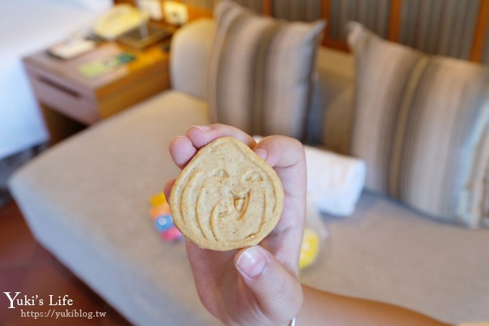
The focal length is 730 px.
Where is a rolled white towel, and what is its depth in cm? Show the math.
Position in the image: (334, 180)
Edges: (310, 146), (352, 213)
Apparent size = √((352 - 310)² + (213 - 146)²) = 79 px
Actual size ≈ 14.0 cm
Distance = focal length · actual size / apparent size = 730 · 14.0 / 79 = 129.4 cm
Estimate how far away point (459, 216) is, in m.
1.250
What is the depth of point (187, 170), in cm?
86.4
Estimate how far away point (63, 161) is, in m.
1.491
